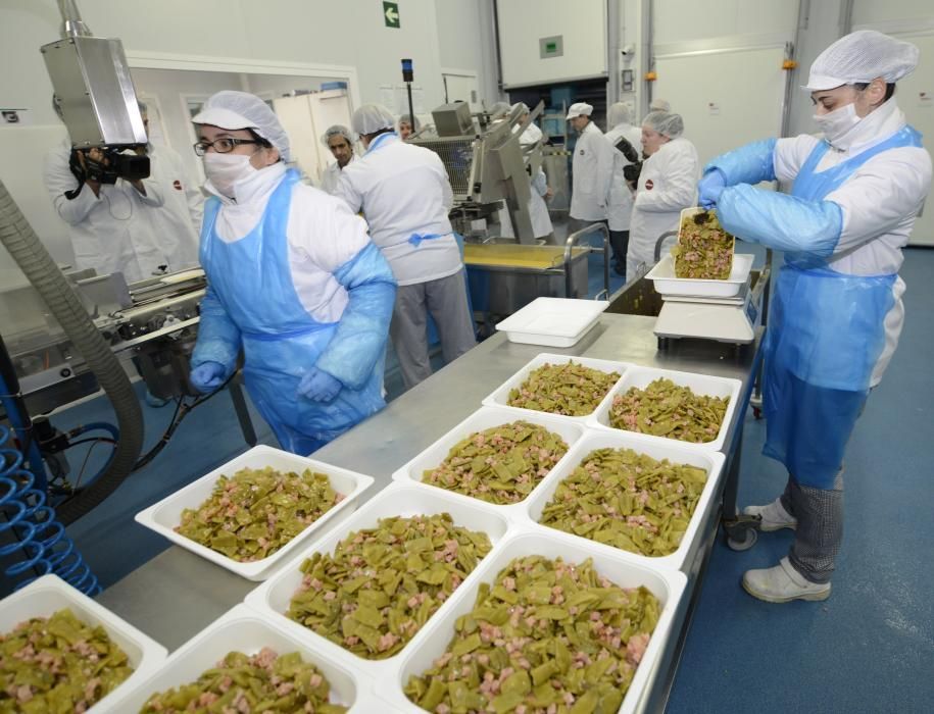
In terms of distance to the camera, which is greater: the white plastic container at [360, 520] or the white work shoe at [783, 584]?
The white work shoe

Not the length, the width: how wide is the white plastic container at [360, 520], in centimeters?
24.1 centimeters

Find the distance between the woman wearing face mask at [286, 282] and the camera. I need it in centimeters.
156.9 centimeters

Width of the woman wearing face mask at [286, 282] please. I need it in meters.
0.453 meters

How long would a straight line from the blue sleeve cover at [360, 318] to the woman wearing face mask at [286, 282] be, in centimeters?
19.7 centimeters

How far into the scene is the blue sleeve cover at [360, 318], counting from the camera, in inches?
62.3 inches

